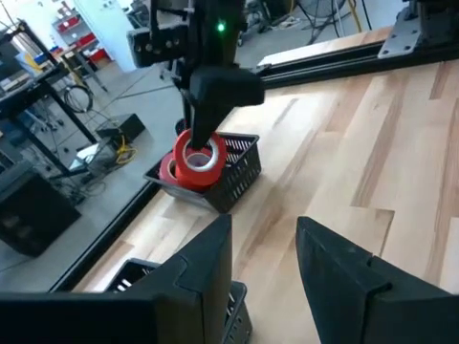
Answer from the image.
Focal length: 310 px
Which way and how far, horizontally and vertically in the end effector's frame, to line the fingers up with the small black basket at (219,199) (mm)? left 32 millimetres, down 105 millimetres
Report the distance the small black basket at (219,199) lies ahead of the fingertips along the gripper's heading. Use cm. approx. 25.5 centimetres
